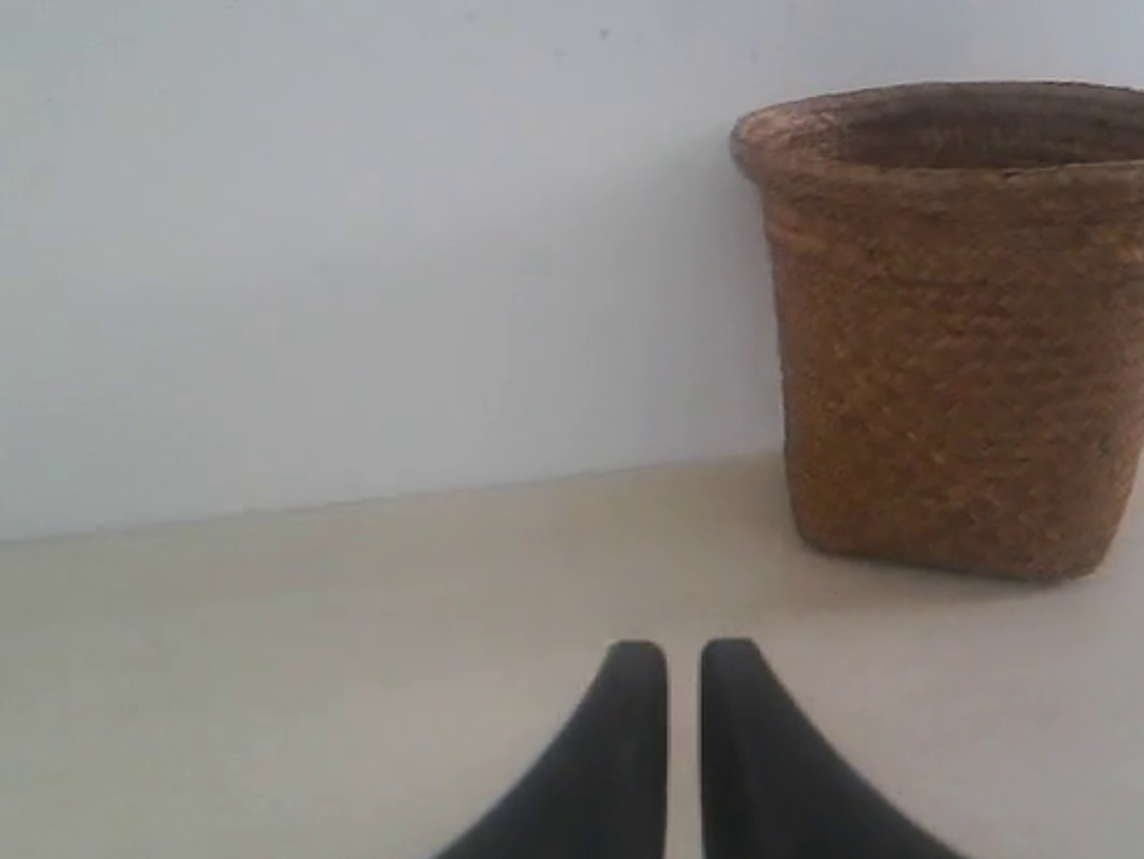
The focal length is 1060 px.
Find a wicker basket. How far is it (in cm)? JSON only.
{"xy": [991, 324], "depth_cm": 47.3}
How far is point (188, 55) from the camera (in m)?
0.526
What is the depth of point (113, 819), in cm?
42.1
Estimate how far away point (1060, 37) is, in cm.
60.8
